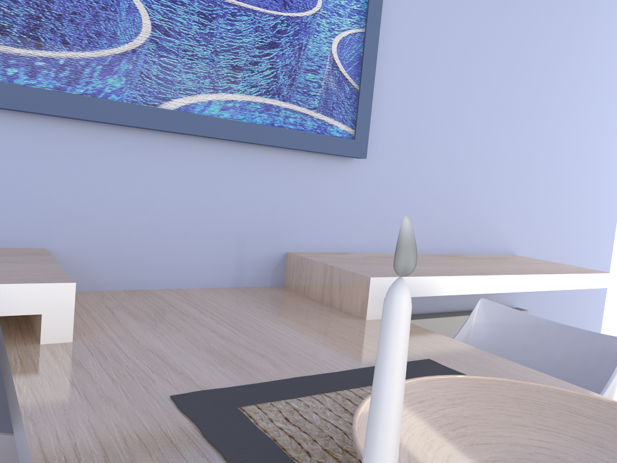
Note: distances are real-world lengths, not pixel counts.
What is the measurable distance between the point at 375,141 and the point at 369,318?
2.59ft

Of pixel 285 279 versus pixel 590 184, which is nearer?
pixel 285 279

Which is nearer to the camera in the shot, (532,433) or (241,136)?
(532,433)

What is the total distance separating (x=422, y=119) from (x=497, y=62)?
51 centimetres

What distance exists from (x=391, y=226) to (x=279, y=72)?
773mm

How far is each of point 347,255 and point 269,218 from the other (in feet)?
1.08

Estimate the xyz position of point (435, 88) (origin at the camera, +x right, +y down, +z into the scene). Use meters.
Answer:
(0.52, -0.58, 2.16)

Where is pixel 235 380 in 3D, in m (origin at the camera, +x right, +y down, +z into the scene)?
(-0.13, 0.27, 0.96)

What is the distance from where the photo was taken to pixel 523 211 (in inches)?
101

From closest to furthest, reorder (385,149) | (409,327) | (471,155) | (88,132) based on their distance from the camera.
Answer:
(409,327)
(88,132)
(385,149)
(471,155)

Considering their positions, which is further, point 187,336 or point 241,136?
point 241,136

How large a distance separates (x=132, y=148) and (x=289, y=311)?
65 cm

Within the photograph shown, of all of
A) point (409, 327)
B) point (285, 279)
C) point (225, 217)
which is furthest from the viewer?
point (285, 279)

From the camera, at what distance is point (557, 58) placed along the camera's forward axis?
2.57 meters

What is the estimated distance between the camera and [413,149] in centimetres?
214

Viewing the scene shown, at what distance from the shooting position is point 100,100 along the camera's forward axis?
142 centimetres

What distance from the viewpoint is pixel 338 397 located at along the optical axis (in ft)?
3.02

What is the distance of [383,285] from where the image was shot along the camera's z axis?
59.8 inches

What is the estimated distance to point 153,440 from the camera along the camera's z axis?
0.72m

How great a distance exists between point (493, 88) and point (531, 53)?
31 cm

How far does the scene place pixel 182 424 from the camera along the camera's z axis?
772mm

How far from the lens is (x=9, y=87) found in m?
1.30

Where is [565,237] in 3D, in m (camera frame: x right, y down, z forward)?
(1.34, 0.03, 2.79)
